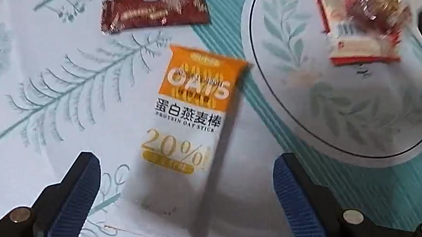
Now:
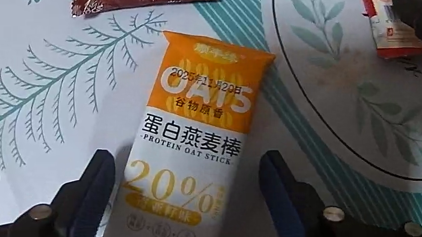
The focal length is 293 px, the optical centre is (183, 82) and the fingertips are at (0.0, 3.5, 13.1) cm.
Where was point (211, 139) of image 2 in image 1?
[201, 116]
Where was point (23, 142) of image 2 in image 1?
[61, 124]
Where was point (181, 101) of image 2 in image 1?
[181, 90]
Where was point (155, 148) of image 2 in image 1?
[163, 121]
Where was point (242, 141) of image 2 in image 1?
[222, 117]
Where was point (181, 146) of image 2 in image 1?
[181, 120]
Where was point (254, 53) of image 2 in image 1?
[233, 60]
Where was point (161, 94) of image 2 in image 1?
[168, 86]
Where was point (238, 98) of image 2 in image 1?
[220, 89]
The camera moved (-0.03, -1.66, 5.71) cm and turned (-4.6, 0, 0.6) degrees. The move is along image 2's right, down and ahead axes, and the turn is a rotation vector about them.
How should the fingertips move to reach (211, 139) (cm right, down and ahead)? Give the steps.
Same point in image 1: (201, 116)
Lens distortion: small
Corrected for the turn = (201, 116) rotated by (4.6, 0, -0.6) degrees = (201, 92)
Disparity in y = 92 − 139 = -47 px
Pixels from centre = 92 − 82 = 10 px
Depth = (focal length × move down − pixels from centre × move ahead) / disparity = (293 × (-1.66) − 10 × 5.71) / (-47) = (-486.38 − 57.1) / (-47) = -543.48 / (-47) = 11.6 cm
Right of the camera = (x − centre x) × depth / focal length = (211 − 183) × 11.6 / 293 = 1.1 cm
Down from the camera = (y − centre y) × depth / focal length = (139 − 82) × 11.6 / 293 = 2.3 cm
Offset = (right, down, depth) − fingertips = (1.1, 2.3, 11.6) − (0.0, 3.5, 13.1) = (1.1, -1.2, -1.5) cm
Between the fingers? maybe
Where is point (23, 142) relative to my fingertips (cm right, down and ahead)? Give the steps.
Same point in image 1: (61, 124)
Lens distortion: significant, but it mostly cancels in the depth
Corrected for the turn = (61, 124) rotated by (4.6, 0, -0.6) degrees = (62, 101)
Disparity in y = 101 − 142 = -41 px
Pixels from centre = 101 − 82 = 19 px
Depth = (focal length × move down − pixels from centre × move ahead) / disparity = (293 × (-1.66) − 19 × 5.71) / (-41) = (-486.38 − 108.49) / (-41) = -594.87 / (-41) = 14.5 cm
Right of the camera ≈ -9.1 cm
Down from the camera ≈ 3.4 cm
Offset = (right, down, depth) − fingertips = (-9.1, 3.4, 14.5) − (0.0, 3.5, 13.1) = (-9.1, -0.1, 1.4) cm
Between the fingers? no
